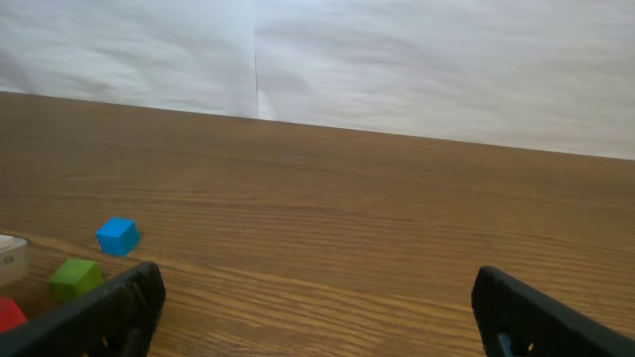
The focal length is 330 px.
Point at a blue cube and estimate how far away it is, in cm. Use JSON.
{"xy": [117, 234], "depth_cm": 32.2}
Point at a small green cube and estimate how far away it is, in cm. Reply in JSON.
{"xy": [75, 277], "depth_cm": 27.1}
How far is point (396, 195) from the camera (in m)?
0.451
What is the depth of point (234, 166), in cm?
49.8
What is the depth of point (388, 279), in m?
0.324
